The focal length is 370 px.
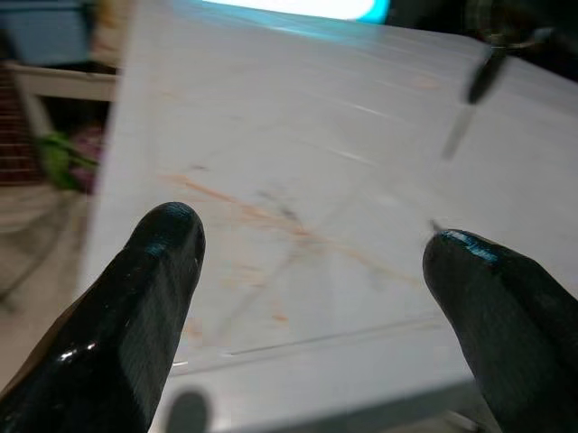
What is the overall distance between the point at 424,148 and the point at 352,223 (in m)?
0.14

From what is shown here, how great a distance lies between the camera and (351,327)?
0.17 meters

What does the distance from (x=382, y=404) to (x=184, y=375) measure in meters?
0.08

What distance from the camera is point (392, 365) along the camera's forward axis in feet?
0.51

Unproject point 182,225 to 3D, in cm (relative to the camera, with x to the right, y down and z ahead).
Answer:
(-2.6, 0.2, 9.0)

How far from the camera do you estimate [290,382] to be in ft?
0.47

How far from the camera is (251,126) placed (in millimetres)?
298

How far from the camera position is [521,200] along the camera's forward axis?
27.3cm

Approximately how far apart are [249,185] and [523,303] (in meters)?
0.19

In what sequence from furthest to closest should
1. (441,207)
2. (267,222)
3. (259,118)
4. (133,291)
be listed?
(259,118) > (441,207) > (267,222) > (133,291)

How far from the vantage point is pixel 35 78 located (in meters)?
0.95

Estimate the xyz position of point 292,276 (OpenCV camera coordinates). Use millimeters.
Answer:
(1, 30, 184)

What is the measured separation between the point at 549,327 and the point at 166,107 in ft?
0.99

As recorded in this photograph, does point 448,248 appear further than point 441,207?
No

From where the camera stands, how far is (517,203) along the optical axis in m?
0.27

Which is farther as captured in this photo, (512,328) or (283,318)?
(283,318)

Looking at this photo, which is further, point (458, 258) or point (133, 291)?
point (458, 258)

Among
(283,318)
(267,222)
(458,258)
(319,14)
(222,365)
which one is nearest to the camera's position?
(458,258)

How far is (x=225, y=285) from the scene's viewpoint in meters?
0.17

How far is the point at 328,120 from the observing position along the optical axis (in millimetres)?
330

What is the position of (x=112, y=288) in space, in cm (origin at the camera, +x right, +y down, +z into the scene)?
(-3.1, 1.2, 6.4)

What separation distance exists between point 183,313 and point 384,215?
6.71 inches

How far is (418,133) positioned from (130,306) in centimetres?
32.7
